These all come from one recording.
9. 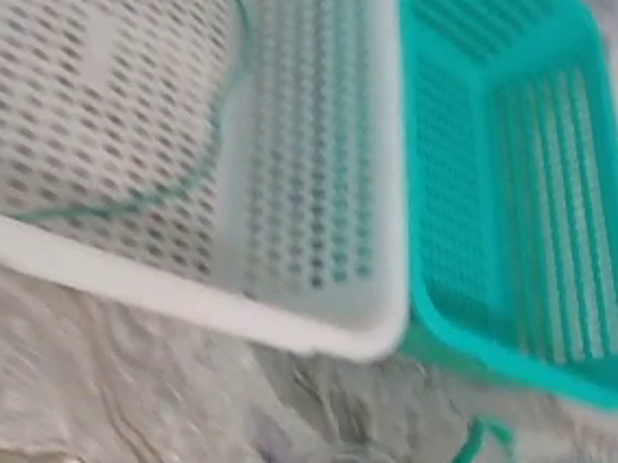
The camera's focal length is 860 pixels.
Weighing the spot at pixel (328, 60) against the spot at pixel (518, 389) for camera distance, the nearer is the spot at pixel (328, 60).
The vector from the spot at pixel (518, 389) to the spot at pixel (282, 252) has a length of 28.6cm.
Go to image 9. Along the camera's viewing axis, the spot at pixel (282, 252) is 46.5cm out.
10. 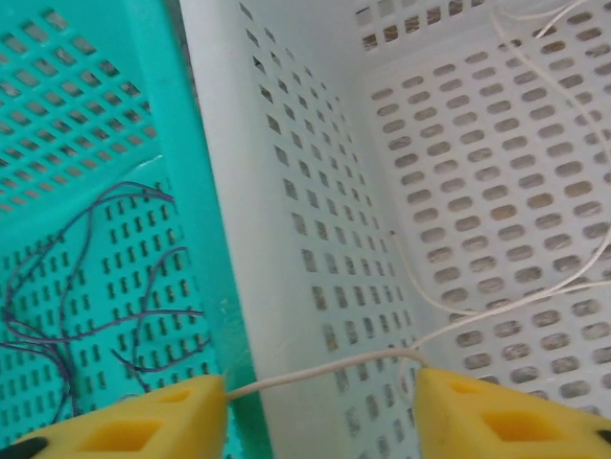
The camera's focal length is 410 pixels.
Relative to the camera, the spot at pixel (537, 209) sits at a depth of 17.5cm.
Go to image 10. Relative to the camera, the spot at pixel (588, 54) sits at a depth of 18.1cm.
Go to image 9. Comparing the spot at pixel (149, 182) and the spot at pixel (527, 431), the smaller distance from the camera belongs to the spot at pixel (149, 182).
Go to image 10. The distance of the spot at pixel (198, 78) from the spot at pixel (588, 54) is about 17.6cm.
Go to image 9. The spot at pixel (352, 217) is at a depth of 44.7cm.
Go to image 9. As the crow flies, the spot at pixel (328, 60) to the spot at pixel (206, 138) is 8.5cm.
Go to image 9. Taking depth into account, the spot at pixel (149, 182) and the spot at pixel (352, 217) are 11.1cm apart.
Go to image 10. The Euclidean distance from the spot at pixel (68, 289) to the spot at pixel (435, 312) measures 20.6cm.
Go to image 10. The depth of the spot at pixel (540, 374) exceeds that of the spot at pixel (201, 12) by 4.5cm.
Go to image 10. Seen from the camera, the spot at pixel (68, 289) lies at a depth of 24.1cm.
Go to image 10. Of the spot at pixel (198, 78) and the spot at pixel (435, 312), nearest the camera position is the spot at pixel (198, 78).
